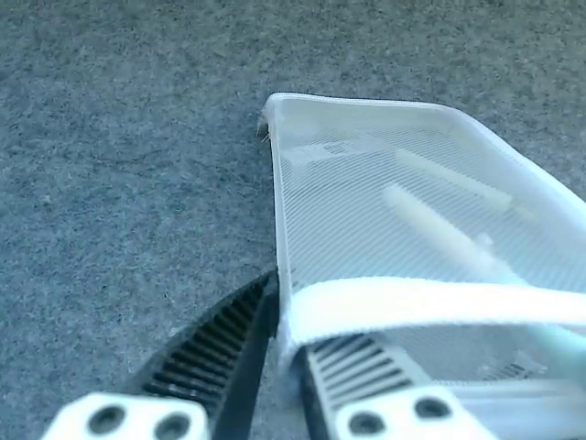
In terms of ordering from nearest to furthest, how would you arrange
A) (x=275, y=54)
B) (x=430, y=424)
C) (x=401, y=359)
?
1. (x=430, y=424)
2. (x=401, y=359)
3. (x=275, y=54)

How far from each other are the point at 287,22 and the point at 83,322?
0.819 feet

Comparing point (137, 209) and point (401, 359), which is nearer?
point (401, 359)

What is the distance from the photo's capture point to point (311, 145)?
264 mm

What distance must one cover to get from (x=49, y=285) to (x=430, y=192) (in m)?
0.24

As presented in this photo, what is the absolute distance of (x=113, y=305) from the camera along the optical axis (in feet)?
0.83

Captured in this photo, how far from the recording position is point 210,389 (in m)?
0.09

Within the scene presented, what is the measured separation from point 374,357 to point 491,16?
1.035ft

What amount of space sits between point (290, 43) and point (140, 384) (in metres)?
0.28

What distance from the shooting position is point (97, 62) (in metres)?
0.30

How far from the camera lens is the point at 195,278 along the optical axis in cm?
25.8

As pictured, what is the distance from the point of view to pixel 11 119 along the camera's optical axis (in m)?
0.29

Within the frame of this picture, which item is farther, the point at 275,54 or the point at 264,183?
the point at 275,54

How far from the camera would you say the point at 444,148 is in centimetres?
27.3

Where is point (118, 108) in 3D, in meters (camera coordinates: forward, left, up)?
(0.291, 0.122, 0.077)

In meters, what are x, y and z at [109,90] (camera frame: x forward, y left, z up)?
(0.295, 0.130, 0.091)

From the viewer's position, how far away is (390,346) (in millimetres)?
95

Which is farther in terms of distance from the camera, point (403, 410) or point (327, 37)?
point (327, 37)

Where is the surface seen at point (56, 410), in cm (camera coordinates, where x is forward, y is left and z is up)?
(23.7, 13.6, -10.9)

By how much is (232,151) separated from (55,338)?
15.8cm

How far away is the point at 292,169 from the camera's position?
247 mm

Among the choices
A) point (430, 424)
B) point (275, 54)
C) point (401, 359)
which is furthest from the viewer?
point (275, 54)
